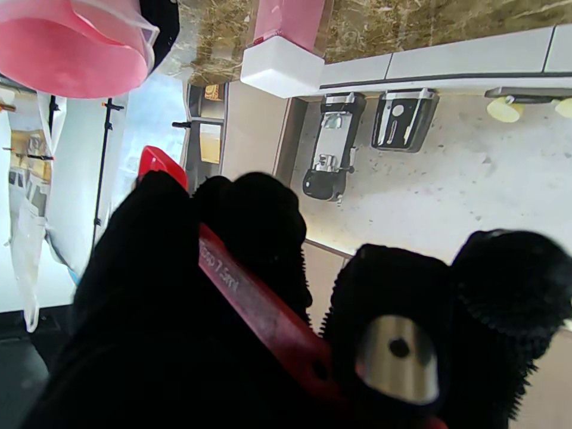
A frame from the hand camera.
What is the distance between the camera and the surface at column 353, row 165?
Approx. 0.646 m
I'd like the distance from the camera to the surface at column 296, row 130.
Approx. 0.773 m
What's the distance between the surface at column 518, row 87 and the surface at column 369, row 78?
Approx. 0.236 m
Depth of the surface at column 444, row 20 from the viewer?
Approx. 0.419 m
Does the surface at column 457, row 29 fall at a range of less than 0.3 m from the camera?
No
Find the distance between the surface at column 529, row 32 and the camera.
Approx. 0.462 m
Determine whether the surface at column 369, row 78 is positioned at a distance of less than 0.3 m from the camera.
No
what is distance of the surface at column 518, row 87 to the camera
Approx. 0.491 m
